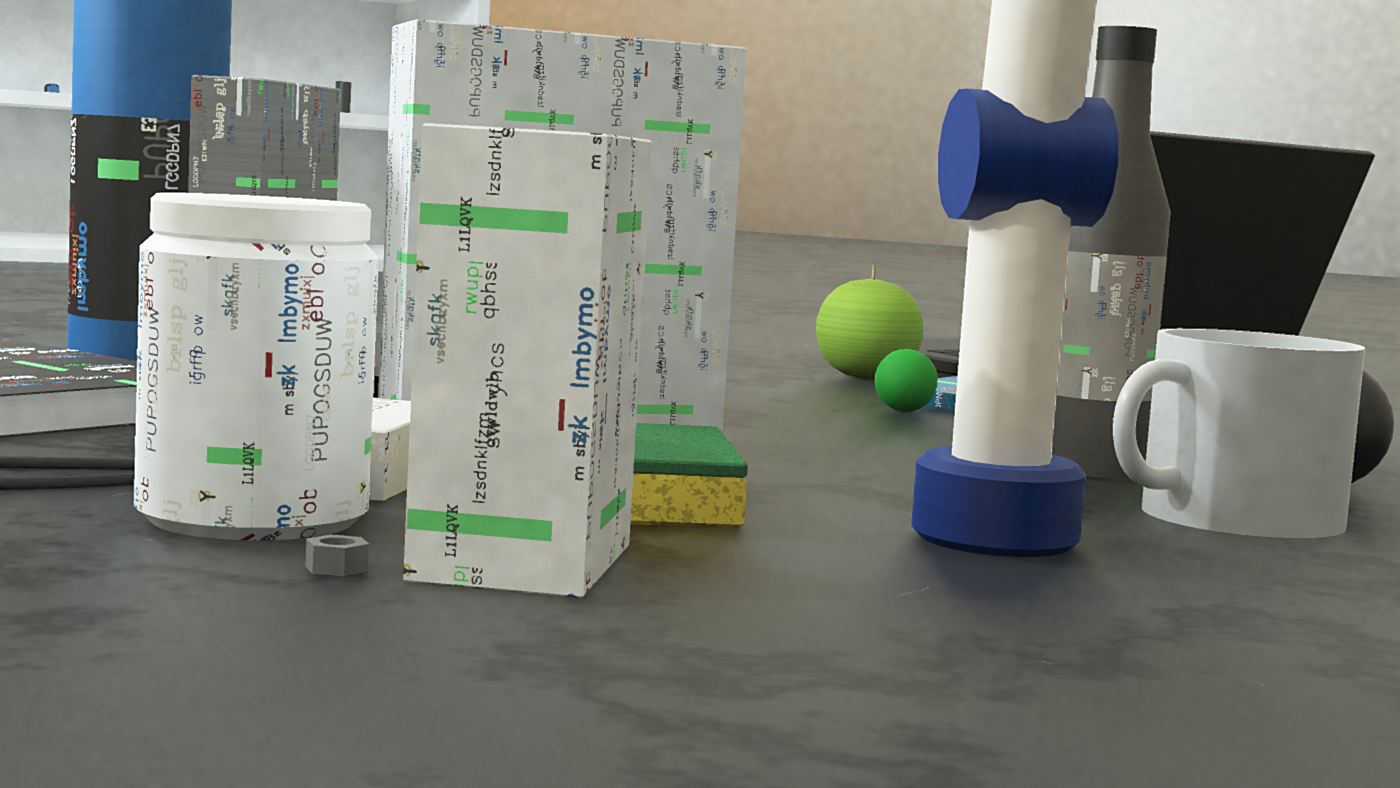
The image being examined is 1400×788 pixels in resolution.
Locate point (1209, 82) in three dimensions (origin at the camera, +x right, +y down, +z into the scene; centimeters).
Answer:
(113.1, -69.2, 407.5)

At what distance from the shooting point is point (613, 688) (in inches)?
20.28

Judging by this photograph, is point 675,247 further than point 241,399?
Yes

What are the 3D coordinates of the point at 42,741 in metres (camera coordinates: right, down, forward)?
(-0.158, 0.084, 0.442)

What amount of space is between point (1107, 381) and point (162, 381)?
488mm

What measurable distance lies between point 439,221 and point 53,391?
0.36 metres

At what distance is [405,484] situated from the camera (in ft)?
2.60

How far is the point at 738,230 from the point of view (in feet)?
14.56

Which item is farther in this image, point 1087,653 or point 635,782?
point 1087,653

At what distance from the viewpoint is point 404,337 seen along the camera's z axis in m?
0.88

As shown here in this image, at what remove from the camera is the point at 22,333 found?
130.6 centimetres

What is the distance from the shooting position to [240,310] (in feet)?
2.17

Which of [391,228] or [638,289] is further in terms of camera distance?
[391,228]

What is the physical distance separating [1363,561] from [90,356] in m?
0.68

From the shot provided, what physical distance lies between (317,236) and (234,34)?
1818 mm

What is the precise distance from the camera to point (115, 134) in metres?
1.03

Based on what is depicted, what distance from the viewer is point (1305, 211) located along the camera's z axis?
1.44 metres
